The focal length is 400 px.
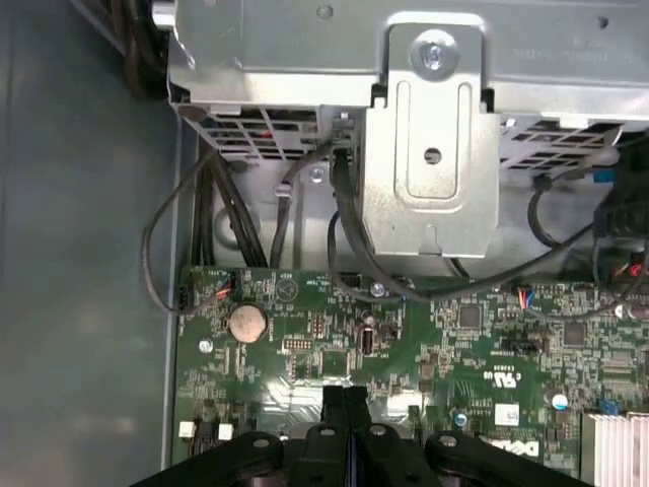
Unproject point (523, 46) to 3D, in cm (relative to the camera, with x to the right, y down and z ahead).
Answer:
(7.3, -7.3, 14.4)

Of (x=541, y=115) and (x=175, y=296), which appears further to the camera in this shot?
(x=175, y=296)

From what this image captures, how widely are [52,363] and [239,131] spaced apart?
4.60 inches

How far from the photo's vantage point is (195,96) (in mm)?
148

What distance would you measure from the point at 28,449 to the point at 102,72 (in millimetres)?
125

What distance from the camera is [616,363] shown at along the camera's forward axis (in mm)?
220

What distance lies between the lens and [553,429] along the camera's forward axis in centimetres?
21.9

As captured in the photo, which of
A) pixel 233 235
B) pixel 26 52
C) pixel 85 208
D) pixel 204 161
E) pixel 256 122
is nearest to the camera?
pixel 26 52

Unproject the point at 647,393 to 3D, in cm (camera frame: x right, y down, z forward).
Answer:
(17.9, 8.0, 21.9)

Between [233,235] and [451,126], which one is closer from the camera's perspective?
[451,126]

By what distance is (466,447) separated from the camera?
100 mm

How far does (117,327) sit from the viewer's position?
0.16 metres

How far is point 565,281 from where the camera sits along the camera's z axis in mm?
227

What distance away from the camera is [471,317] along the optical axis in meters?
0.22

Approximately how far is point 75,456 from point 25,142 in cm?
10.5

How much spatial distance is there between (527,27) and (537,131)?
0.04 meters

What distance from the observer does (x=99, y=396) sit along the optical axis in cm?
15.2

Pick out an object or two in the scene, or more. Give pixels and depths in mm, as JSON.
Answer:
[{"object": "metal drive cage", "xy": [431, 133], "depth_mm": 143}]
